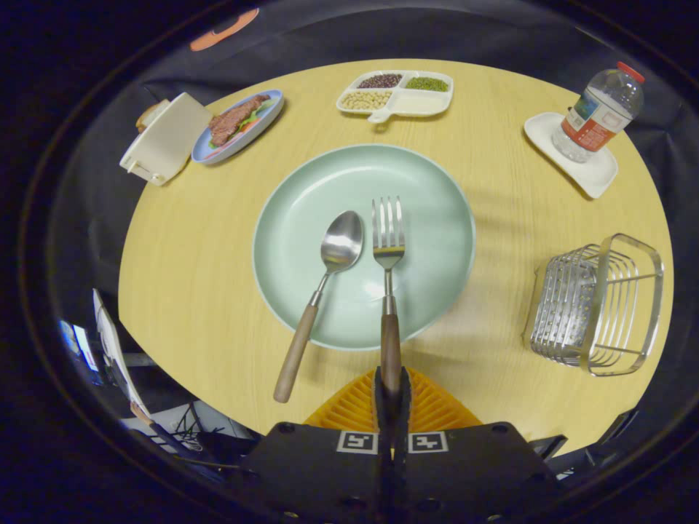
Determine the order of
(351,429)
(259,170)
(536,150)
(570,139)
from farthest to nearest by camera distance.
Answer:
(259,170)
(536,150)
(570,139)
(351,429)

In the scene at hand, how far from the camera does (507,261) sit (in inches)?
6.89

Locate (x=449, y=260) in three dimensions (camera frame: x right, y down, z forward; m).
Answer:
(0.082, -0.002, 0.181)

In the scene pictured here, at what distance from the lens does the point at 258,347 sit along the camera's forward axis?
219mm

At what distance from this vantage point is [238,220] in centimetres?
26.5

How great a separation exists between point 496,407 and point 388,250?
0.20 metres

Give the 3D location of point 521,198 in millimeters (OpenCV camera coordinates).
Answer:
(170, -78, 183)

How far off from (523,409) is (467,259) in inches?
7.19

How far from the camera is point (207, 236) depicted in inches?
10.86

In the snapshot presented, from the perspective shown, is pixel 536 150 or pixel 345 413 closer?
pixel 345 413

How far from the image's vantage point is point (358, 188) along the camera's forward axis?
223mm

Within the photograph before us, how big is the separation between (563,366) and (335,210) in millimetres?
293

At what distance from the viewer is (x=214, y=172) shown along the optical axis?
314 millimetres

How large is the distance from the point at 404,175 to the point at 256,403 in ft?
1.07

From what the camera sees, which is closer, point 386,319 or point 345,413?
point 345,413

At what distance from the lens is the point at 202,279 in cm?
26.0

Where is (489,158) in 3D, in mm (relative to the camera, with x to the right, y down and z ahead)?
(148, -137, 202)

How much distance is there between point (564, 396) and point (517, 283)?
16.0 centimetres

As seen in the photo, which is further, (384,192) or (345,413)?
(384,192)

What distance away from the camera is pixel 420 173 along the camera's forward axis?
0.658 ft

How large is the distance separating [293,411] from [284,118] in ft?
1.52

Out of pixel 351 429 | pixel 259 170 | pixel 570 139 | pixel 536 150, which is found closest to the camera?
pixel 351 429

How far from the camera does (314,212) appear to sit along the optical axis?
0.23 m
